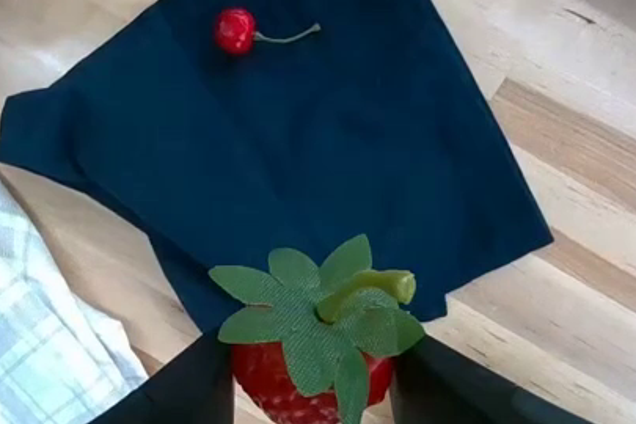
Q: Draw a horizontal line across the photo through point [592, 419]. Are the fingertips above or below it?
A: In the photo, the fingertips are above point [592, 419].
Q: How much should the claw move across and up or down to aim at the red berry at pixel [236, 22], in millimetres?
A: You'd go 28 mm to the left and 76 mm up.
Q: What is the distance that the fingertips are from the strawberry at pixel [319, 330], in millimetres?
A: approx 17 mm
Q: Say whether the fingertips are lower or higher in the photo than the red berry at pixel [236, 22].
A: The fingertips are lower in the photo.
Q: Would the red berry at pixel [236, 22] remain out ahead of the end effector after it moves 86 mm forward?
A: Yes
